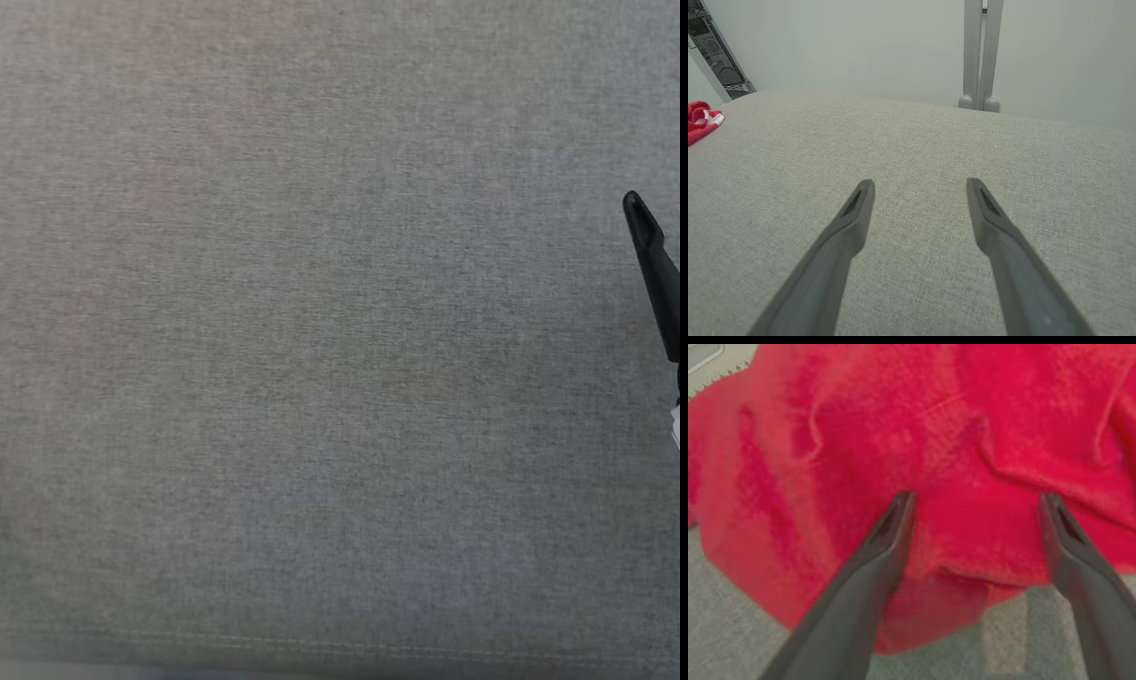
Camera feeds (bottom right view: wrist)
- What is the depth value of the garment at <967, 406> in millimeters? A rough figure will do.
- Its depth is about 104 mm.
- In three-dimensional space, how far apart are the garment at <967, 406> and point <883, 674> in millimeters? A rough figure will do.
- roughly 97 mm
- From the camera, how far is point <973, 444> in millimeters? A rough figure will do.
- Its depth is about 107 mm.
